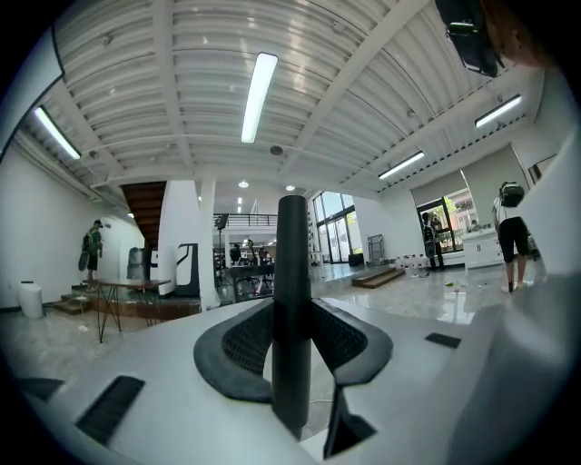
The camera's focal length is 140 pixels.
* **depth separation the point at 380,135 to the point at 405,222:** 1.86 m.
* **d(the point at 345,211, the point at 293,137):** 3.81 m.
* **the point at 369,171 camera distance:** 3.09 m.
